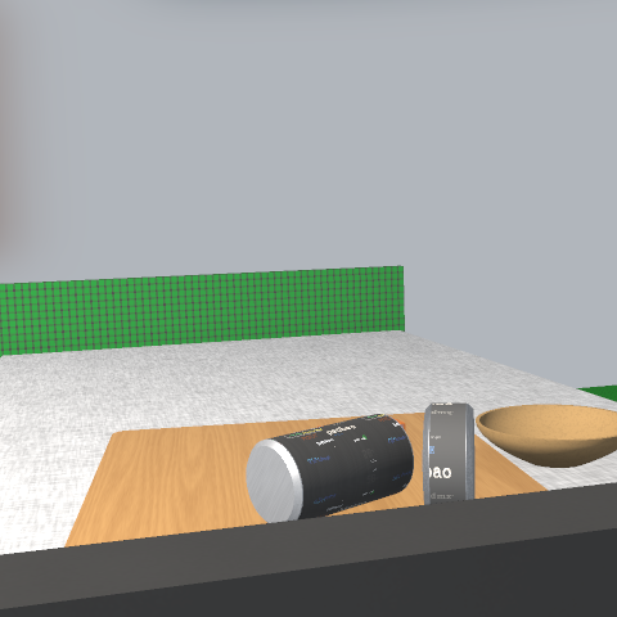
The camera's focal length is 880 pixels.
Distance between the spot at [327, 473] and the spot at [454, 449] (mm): 93
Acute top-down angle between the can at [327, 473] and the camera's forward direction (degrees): 50
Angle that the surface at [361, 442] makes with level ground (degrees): 47
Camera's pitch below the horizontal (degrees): 6
